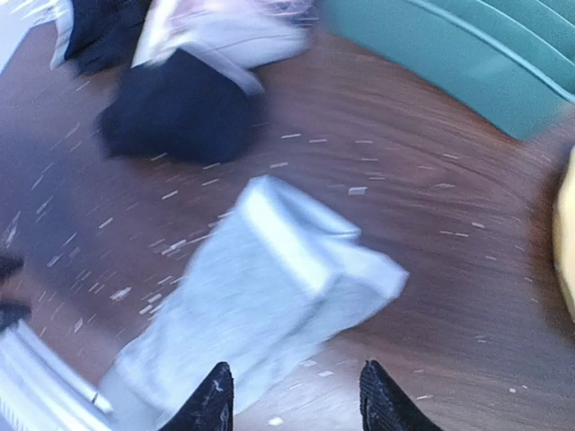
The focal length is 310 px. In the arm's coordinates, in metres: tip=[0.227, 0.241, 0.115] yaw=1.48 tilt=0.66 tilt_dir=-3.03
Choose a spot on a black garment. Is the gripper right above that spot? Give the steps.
Black garment: at (178, 108)
Going straight down, the gripper lands at: (318, 334)
Gap right in the image ≈ -0.086 m
Gap up in the image ≈ 0.146 m
Image right, in the arm's axes = (cos(yaw), sin(yaw)) = (cos(1.48), sin(1.48)) = (0.091, 0.996)
Image up, in the arm's axes = (-sin(yaw), cos(yaw)) = (-0.996, 0.091)
Move = gap right × image right + gap up × image up = -0.086 × (0.091, 0.996) + 0.146 × (-0.996, 0.091) = (-0.153, -0.072) m
Target = tip + move = (0.227, 0.241) + (-0.153, -0.072) = (0.074, 0.169) m
Length of the move = √((-0.153)² + (-0.072)²) = 0.169 m
Lined up (within 0.02 m)? 0.169 ≥ 0.02, so no
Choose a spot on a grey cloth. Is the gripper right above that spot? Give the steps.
Grey cloth: at (282, 277)
Going straight down, the gripper lands at: (318, 334)
Gap right in the image ≈ -0.020 m
Gap up in the image ≈ 0.036 m
Image right, in the arm's axes = (cos(yaw), sin(yaw)) = (cos(1.48), sin(1.48)) = (0.091, 0.996)
Image up, in the arm's axes = (-sin(yaw), cos(yaw)) = (-0.996, 0.091)
Move = gap right × image right + gap up × image up = -0.020 × (0.091, 0.996) + 0.036 × (-0.996, 0.091) = (-0.038, -0.017) m
Target = tip + move = (0.227, 0.241) + (-0.038, -0.017) = (0.189, 0.224) m
Length of the move = √((-0.038)² + (-0.017)²) = 0.042 m
Lined up (within 0.02 m)? 0.042 ≥ 0.02, so no
